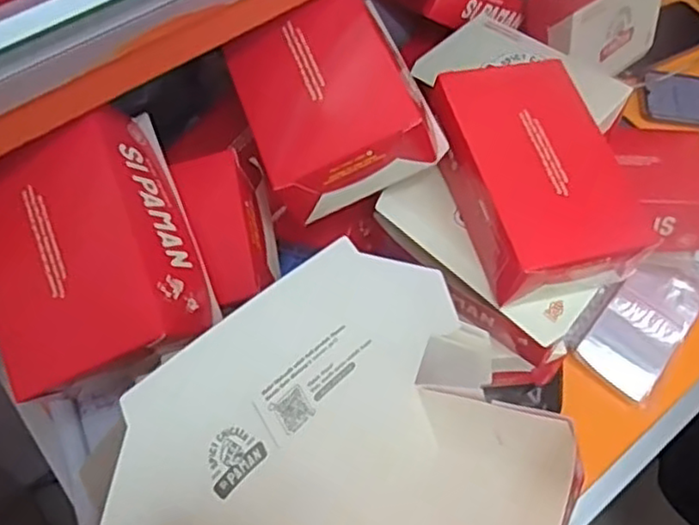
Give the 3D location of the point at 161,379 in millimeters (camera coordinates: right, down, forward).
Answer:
(-98, 61, 358)

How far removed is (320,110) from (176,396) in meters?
0.269

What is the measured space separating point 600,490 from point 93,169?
479 millimetres

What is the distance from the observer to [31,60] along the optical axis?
1.282 feet

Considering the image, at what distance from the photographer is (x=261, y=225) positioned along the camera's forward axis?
20.18 inches

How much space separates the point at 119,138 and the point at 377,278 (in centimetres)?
19.4

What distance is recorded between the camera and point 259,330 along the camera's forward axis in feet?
1.303

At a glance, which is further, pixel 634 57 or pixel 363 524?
pixel 634 57

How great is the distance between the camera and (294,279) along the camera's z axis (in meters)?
0.411

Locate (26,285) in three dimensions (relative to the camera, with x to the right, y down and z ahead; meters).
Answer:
(-0.202, 0.014, 0.433)

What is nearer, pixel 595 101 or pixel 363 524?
pixel 363 524

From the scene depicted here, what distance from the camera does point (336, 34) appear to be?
519 mm

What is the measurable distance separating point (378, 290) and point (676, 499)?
36.58 inches

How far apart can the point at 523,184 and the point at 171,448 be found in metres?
0.290

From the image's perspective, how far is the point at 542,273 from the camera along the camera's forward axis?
18.51 inches

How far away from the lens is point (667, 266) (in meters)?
0.671

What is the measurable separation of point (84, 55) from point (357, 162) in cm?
17.9

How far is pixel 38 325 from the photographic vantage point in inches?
16.86

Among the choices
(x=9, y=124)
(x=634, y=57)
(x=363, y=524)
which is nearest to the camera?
(x=9, y=124)

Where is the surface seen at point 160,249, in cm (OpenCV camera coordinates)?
(-12.1, -0.9, 44.2)

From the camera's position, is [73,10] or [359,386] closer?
[73,10]

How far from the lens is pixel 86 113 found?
17.16 inches

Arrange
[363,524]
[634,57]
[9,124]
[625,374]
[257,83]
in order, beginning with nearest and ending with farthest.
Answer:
[9,124]
[363,524]
[257,83]
[625,374]
[634,57]
